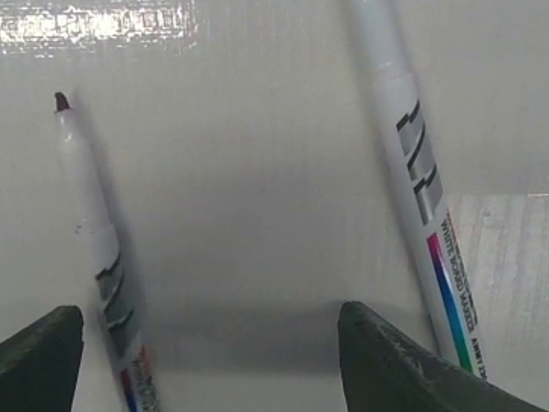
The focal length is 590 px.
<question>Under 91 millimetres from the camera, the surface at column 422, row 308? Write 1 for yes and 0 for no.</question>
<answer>0</answer>
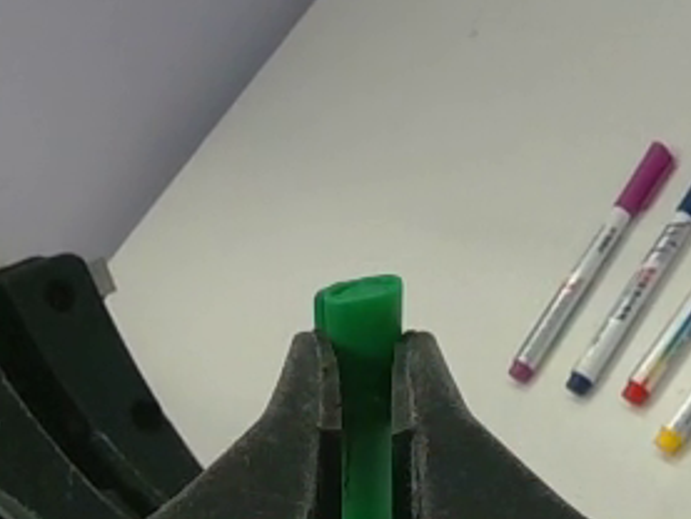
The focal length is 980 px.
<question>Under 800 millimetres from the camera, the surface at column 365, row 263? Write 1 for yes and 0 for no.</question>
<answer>1</answer>
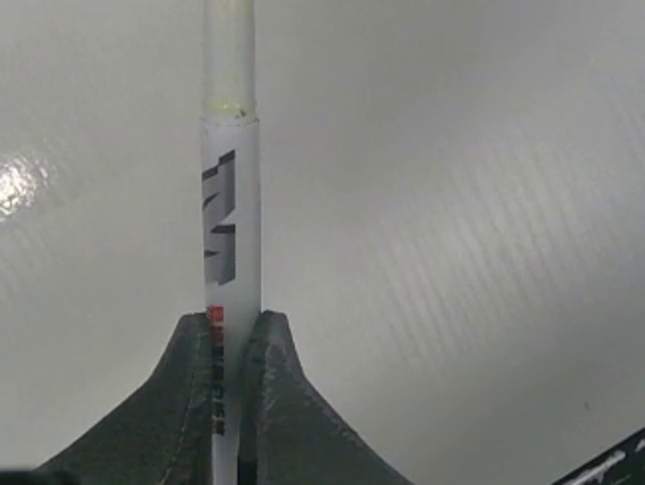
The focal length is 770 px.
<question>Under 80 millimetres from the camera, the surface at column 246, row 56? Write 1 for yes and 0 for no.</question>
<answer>0</answer>
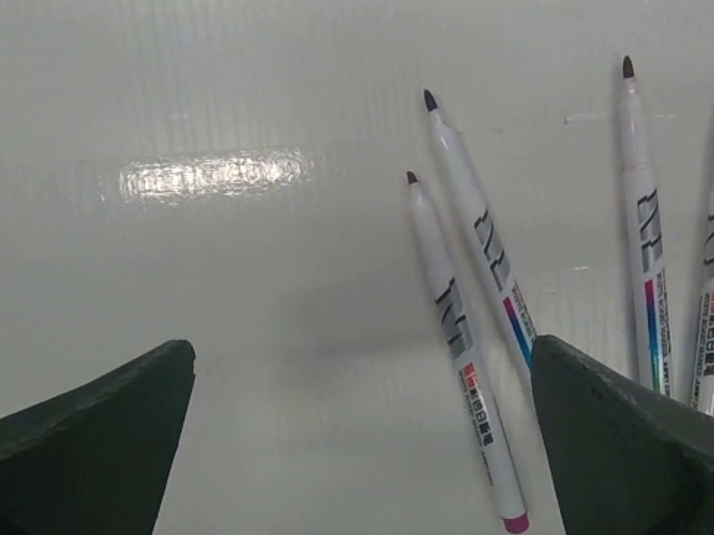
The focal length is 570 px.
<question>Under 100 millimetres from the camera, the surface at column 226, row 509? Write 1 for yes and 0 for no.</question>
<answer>0</answer>
